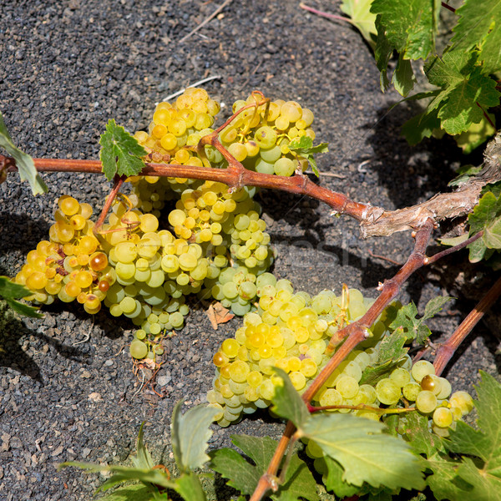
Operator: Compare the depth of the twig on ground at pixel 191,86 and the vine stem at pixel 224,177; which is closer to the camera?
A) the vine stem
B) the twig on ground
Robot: A) the vine stem
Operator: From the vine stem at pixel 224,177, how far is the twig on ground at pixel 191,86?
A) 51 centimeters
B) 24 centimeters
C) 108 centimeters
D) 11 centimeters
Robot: D) 11 centimeters
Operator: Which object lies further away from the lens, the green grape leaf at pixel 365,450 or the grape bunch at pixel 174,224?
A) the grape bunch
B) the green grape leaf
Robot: A) the grape bunch
